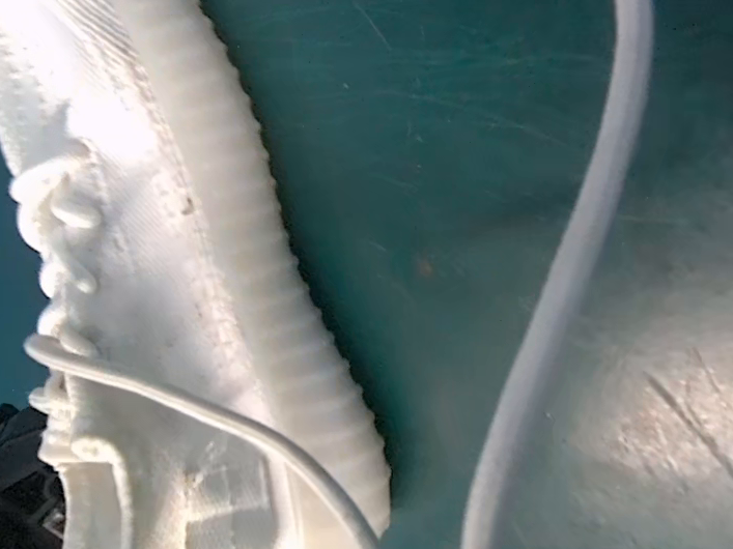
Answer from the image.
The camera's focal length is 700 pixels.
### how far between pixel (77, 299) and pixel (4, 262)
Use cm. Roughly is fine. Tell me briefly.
The distance is about 23 centimeters.

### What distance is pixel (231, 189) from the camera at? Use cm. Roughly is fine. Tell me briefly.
About 21 centimeters from the camera.

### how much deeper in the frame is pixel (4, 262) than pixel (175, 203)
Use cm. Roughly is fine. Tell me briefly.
21 centimeters, approximately.

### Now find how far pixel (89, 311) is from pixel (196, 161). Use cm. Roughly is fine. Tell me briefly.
It comes to 5 centimeters.

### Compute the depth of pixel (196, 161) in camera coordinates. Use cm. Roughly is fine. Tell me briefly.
Close to 21 centimeters.

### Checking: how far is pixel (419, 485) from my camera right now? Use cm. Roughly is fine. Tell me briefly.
24 centimeters.

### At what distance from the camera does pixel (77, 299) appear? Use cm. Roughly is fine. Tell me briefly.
About 22 centimeters from the camera.

